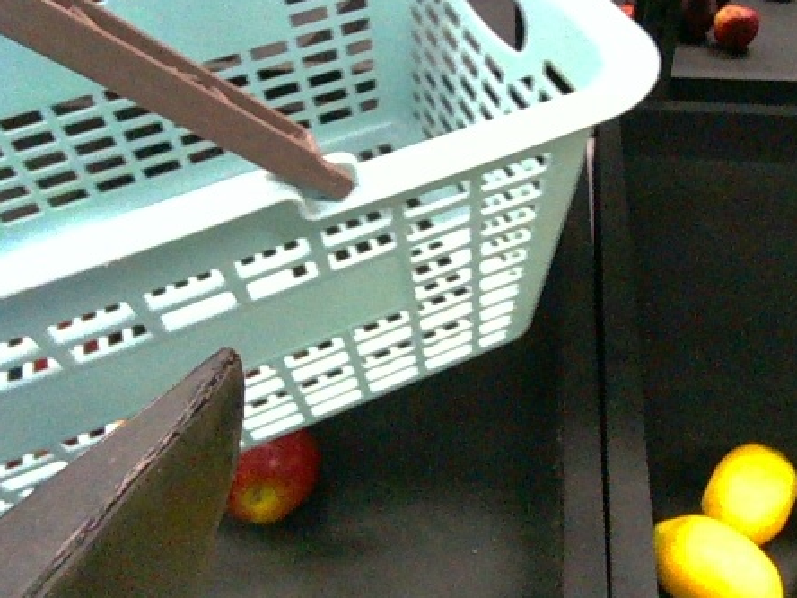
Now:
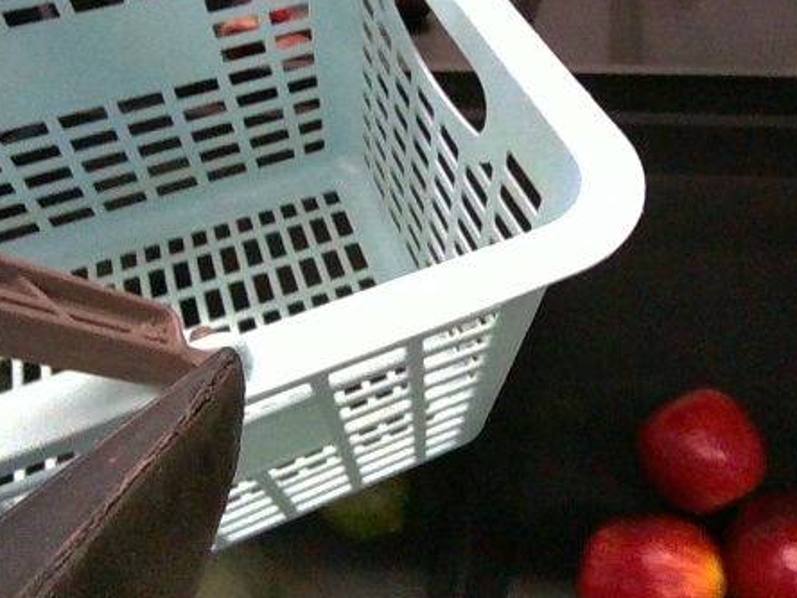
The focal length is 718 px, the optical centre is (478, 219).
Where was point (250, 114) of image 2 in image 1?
[314, 74]
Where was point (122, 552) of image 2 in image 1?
on the gripper
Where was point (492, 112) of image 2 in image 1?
[530, 31]
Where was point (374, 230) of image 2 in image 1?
hidden
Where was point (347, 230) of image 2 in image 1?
hidden
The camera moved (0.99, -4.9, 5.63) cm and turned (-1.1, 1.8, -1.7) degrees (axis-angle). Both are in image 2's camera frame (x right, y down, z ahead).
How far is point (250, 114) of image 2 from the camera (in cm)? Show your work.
Match in image 1: (314, 74)
Lens distortion: small
With the camera's turn undone = (314, 74) rotated by (1.1, -1.8, 1.7) degrees = (294, 53)
Disparity in y = 53 − 114 = -61 px
Pixels from centre = 53 − 219 = -166 px
Depth = (focal length × move down − pixels from centre × move ahead) ÷ disparity = (718 × (-4.9) − (-166) × 5.63) ÷ (-61) = (-3518.2 − (-934.58)) ÷ (-61) = -2583.62 ÷ (-61) = 42.4 cm
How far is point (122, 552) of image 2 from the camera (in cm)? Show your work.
Match in image 1: it moves with the camera, so can't triangulate
Estimated depth ≈ 7.1 cm
